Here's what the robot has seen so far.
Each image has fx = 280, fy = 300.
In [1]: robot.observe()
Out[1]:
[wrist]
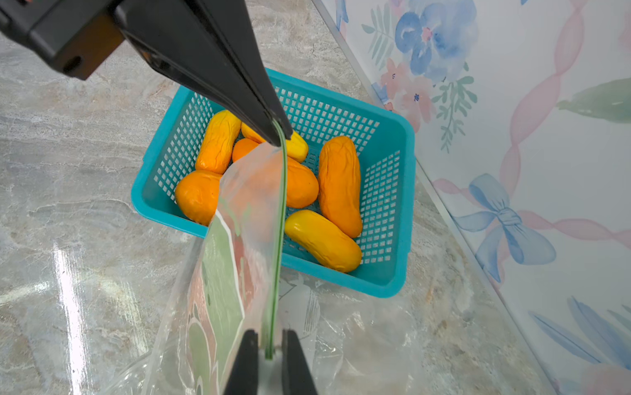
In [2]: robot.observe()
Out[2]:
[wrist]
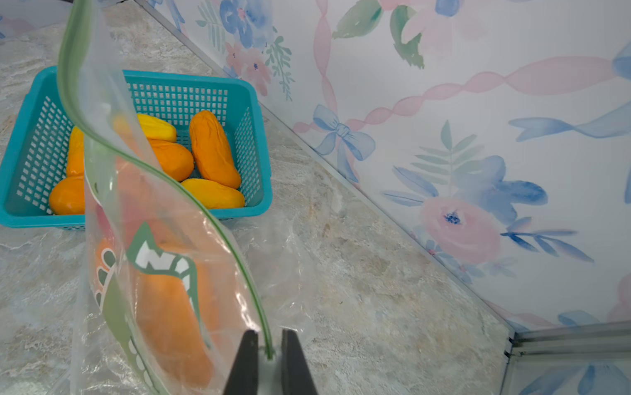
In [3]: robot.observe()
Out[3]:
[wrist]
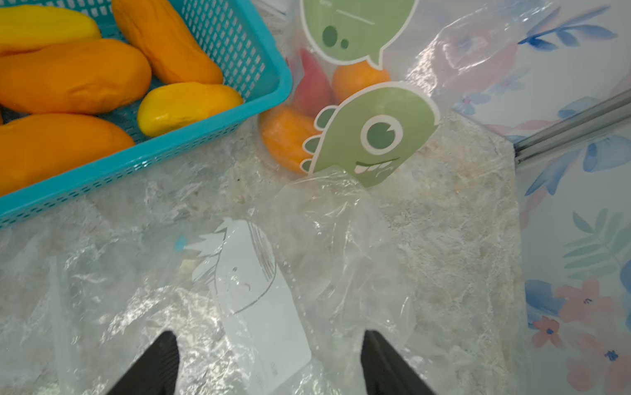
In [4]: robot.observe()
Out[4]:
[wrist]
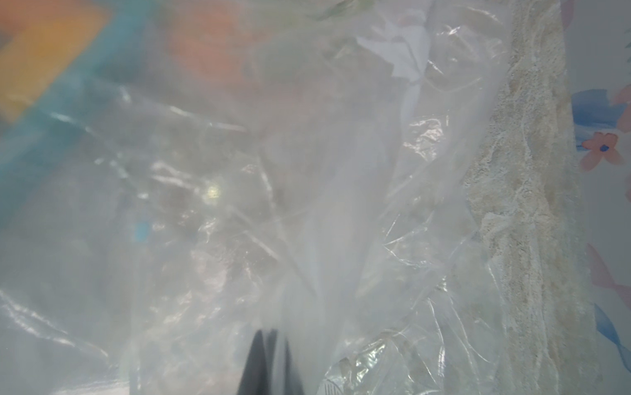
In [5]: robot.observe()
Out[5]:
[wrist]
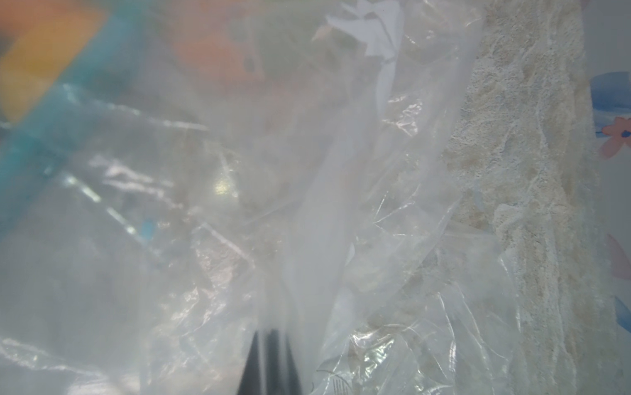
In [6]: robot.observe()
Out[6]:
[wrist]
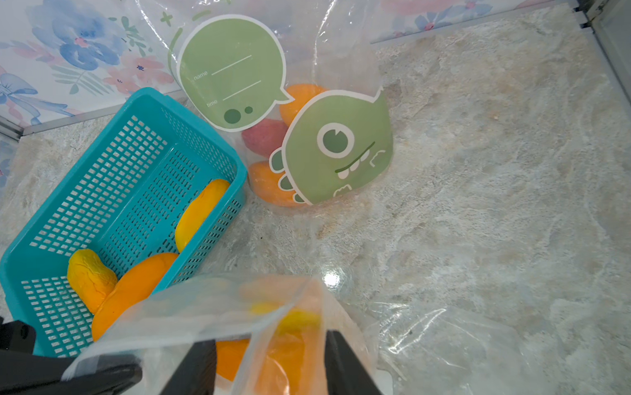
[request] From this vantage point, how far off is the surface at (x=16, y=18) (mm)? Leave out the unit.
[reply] 380
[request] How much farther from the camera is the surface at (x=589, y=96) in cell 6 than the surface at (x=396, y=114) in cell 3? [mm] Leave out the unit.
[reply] 104
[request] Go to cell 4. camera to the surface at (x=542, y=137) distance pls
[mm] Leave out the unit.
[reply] 399
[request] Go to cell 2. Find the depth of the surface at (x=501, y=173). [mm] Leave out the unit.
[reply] 472
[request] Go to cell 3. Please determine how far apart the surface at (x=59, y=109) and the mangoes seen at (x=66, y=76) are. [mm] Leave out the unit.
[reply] 32
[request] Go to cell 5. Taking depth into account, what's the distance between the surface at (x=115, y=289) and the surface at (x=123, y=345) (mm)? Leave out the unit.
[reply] 47
